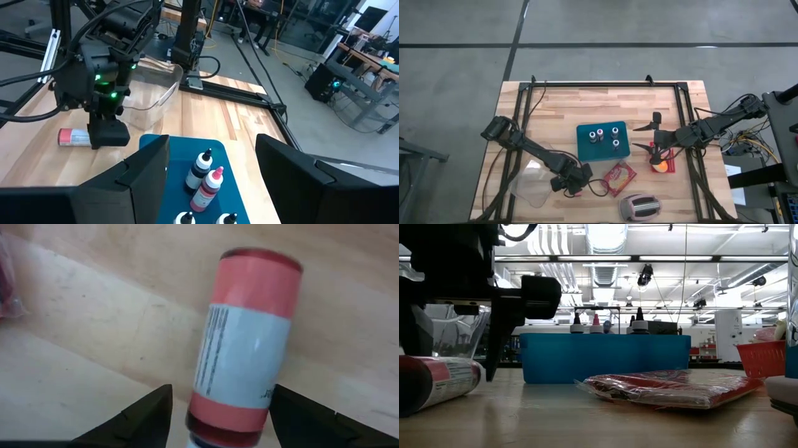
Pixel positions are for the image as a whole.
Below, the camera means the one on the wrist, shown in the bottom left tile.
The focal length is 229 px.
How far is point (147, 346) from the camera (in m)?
0.12
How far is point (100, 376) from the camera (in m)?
0.12
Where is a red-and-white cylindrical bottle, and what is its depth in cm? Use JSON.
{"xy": [245, 357], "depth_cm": 8.5}
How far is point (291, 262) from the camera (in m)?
0.09
